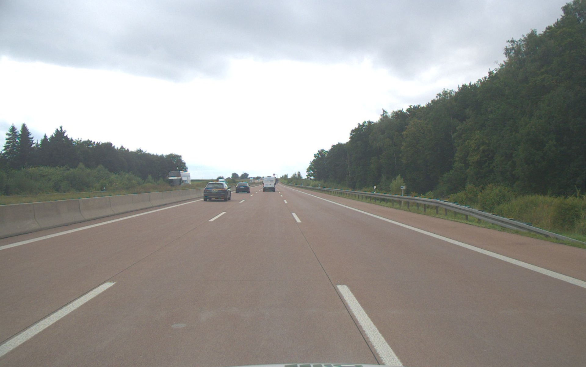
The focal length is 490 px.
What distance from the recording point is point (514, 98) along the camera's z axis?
64.7m

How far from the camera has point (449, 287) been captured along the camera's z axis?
7436mm

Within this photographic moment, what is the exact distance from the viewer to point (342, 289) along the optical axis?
7.18 meters

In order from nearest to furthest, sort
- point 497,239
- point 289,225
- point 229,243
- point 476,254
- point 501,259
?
point 501,259 → point 476,254 → point 229,243 → point 497,239 → point 289,225

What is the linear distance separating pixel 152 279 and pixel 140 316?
2178mm

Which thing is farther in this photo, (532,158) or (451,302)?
(532,158)

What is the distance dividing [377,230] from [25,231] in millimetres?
10583

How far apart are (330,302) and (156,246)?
21.7 ft

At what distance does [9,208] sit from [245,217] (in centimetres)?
957

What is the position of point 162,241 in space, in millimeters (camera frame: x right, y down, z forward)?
(-3521, 1498, 12805)

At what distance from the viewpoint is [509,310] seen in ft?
20.1

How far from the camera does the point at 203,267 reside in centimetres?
890

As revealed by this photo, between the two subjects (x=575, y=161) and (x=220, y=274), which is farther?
(x=575, y=161)

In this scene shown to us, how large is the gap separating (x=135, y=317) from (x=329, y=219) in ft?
51.4

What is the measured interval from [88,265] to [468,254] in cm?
783

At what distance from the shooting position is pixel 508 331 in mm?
5319

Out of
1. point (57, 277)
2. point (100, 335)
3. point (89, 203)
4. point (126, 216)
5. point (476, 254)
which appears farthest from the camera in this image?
point (126, 216)

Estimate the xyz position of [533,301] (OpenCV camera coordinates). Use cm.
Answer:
(316, 154, 663)

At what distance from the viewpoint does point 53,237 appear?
43.6 ft

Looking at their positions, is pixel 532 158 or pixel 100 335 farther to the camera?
pixel 532 158

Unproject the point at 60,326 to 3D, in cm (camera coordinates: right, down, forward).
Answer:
(-260, 152, 539)

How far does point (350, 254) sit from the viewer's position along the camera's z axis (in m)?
10.6

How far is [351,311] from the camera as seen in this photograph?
19.7 feet
